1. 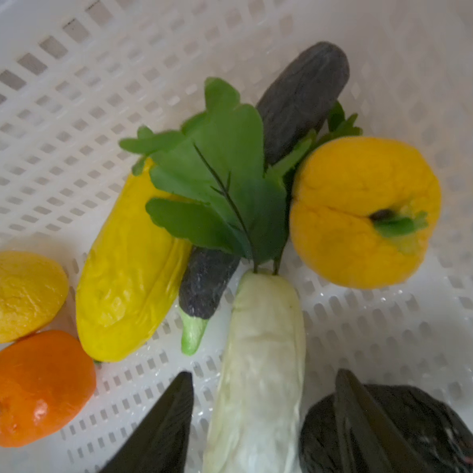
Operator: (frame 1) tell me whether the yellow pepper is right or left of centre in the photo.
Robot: left
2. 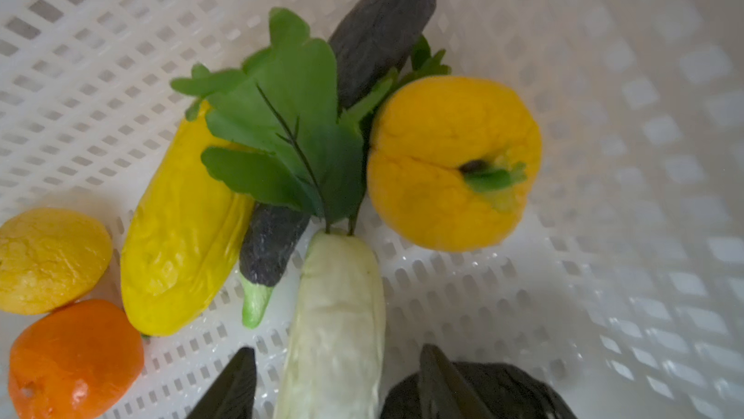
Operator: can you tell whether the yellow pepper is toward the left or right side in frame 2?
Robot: left
